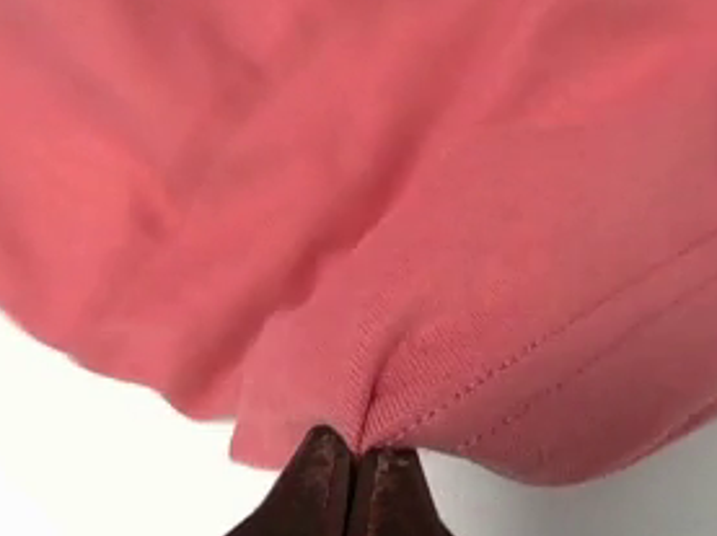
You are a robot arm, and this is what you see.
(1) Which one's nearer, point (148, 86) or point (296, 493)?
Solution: point (296, 493)
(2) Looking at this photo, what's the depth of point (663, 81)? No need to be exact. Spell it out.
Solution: two hundred millimetres
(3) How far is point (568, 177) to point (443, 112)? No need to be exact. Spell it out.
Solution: thirty millimetres
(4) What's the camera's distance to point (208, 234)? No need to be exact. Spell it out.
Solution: two hundred twenty-three millimetres
